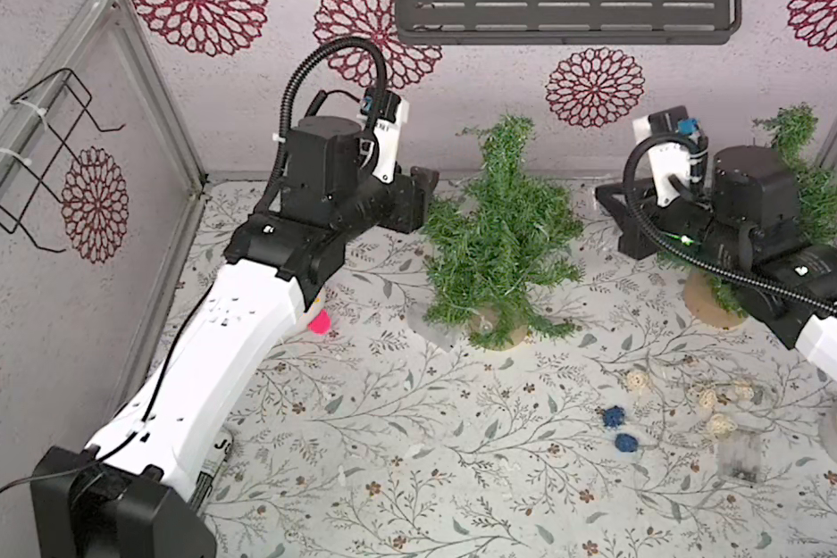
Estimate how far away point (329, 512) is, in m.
0.85
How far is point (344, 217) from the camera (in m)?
0.63
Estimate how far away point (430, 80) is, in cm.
112.9
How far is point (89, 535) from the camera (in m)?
0.46
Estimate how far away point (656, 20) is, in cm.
95.3
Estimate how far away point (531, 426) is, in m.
0.93
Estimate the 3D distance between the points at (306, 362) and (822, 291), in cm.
71.8
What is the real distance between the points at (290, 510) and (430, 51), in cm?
71.3
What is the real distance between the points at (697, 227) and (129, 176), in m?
0.89
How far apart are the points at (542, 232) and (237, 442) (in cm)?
50.7
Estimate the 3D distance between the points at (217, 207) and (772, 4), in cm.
98.6
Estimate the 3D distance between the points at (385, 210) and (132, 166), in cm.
59.9
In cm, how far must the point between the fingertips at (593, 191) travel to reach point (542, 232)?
10.8
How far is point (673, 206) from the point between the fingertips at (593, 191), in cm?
11.4
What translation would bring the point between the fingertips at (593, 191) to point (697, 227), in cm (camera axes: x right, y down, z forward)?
7.9, 4.2, -11.7
